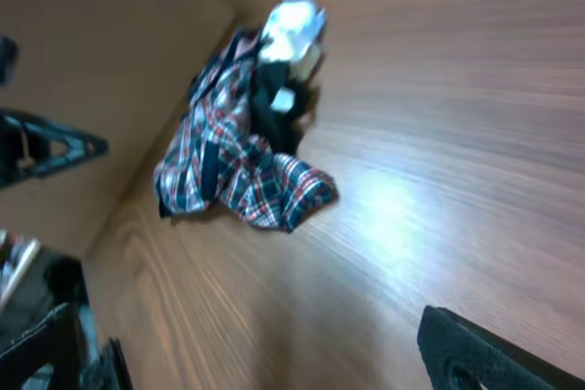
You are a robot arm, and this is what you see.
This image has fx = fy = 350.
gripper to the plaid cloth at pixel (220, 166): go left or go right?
left
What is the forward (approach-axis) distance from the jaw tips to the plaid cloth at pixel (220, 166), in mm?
roughly 383 millimeters
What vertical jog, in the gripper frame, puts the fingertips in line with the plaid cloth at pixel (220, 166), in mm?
down by 95 millimeters
